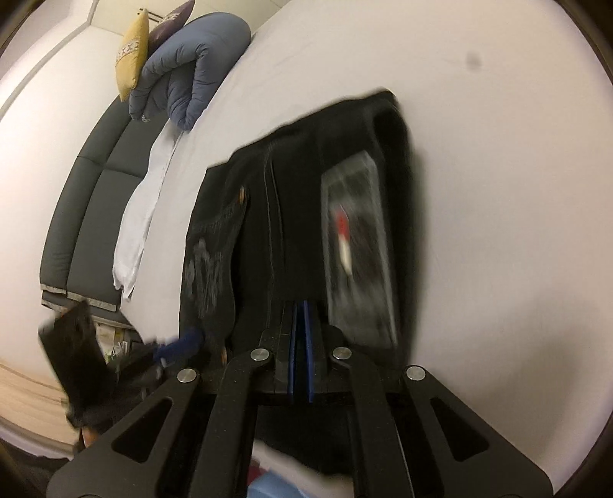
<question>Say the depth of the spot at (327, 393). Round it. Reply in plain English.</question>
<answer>Relative to the camera, the spot at (327, 393) sits at a depth of 7 centimeters.</answer>
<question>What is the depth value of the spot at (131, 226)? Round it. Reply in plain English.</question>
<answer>The distance between the lens and the spot at (131, 226) is 109 centimeters.</answer>
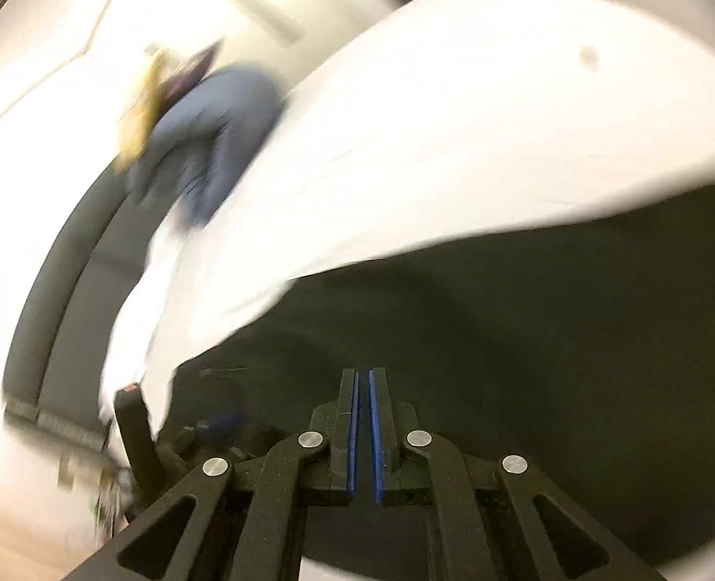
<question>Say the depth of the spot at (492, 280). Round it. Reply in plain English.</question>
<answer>Relative to the camera, the spot at (492, 280) sits at a depth of 19 centimeters.</answer>
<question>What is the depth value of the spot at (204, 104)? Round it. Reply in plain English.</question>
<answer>The distance between the lens and the spot at (204, 104) is 80 centimeters.</answer>
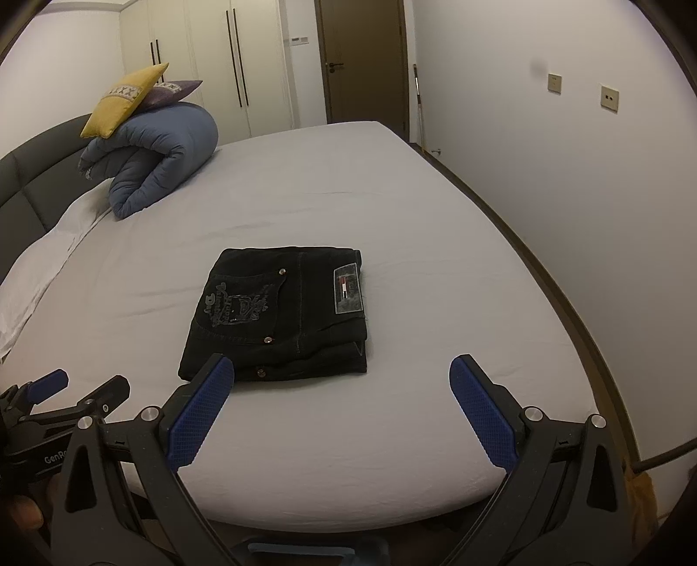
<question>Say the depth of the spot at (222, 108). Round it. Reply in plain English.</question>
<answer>Relative to the camera, the spot at (222, 108) sits at a depth of 201 centimeters.</answer>
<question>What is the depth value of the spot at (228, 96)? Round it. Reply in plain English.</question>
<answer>The distance between the lens and the spot at (228, 96) is 195 centimeters.</answer>
